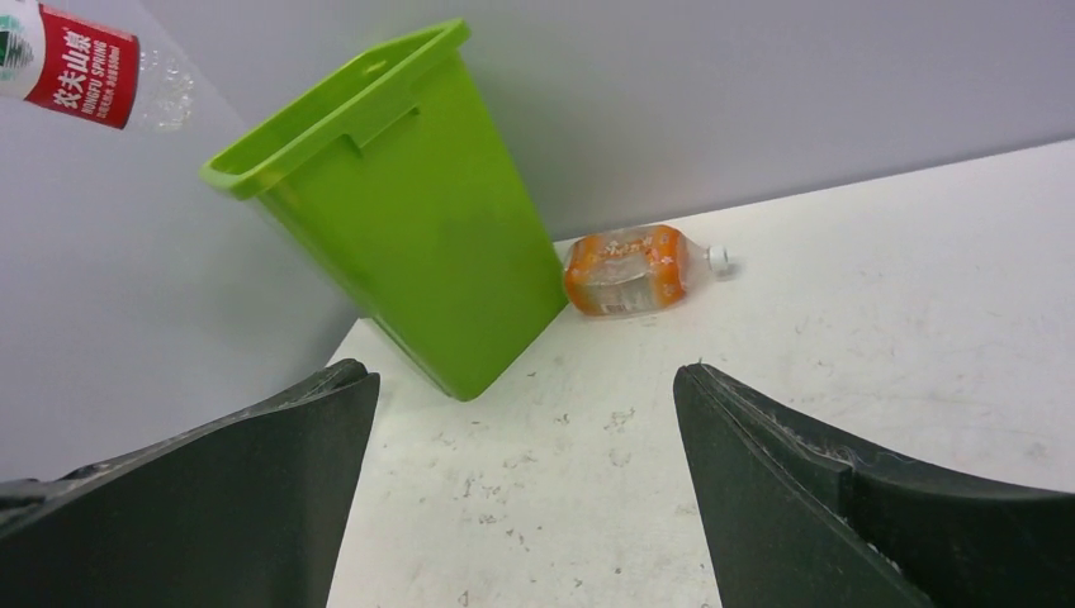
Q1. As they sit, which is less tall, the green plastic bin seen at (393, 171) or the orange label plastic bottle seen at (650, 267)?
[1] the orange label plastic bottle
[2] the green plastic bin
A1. 1

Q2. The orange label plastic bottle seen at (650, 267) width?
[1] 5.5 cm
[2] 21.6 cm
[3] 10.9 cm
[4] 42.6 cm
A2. 3

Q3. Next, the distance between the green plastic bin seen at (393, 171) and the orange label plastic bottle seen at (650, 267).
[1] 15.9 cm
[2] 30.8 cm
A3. 2

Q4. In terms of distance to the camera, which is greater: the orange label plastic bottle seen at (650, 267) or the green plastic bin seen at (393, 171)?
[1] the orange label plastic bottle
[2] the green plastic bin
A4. 1

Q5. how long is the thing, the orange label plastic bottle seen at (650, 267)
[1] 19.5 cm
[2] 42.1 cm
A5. 1

